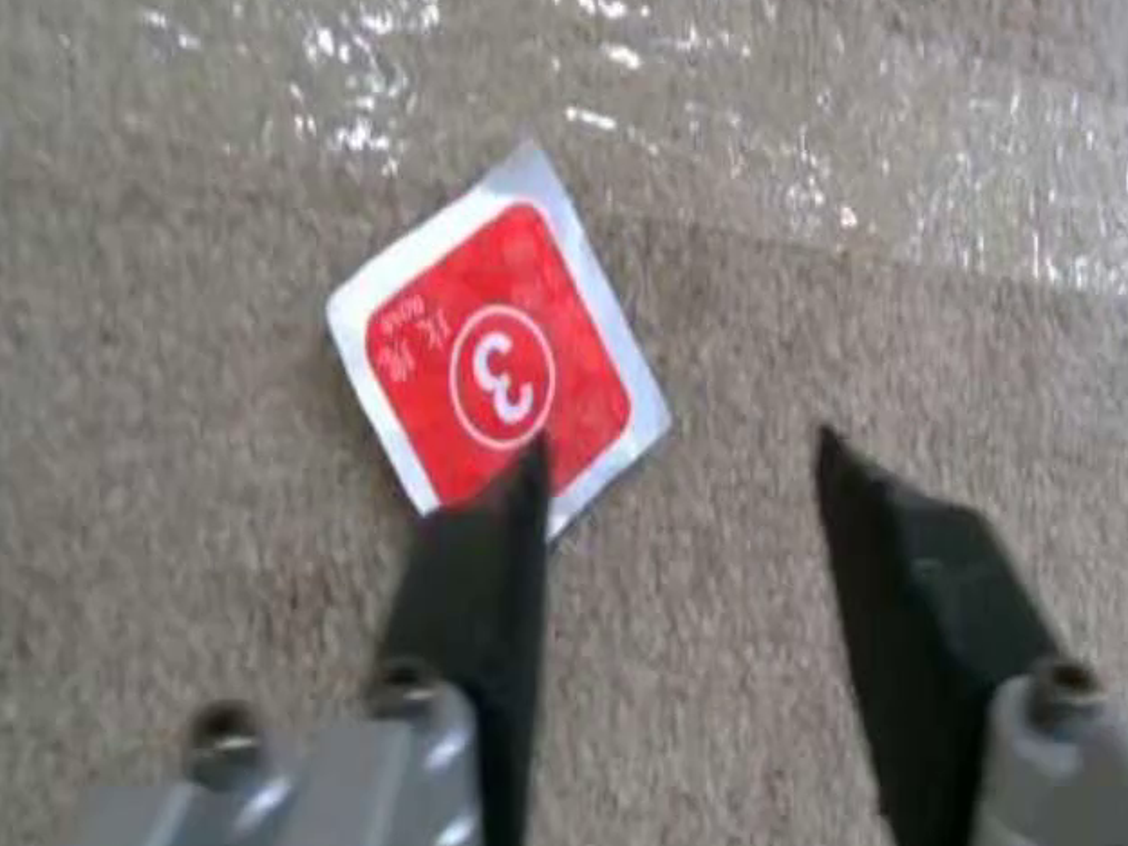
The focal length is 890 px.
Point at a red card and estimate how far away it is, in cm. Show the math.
Location: (498, 357)
Edge pixels: (373, 426), (617, 300)
Apparent size = √((617 − 373)² + (426 − 300)²) = 275 px
Real size ≈ 5.7 cm
Depth = focal length × real size / apparent size = 890 × 5.7 / 275 = 18.4 cm
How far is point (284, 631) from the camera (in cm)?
16.7
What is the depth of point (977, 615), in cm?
9.5
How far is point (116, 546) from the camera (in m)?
0.155
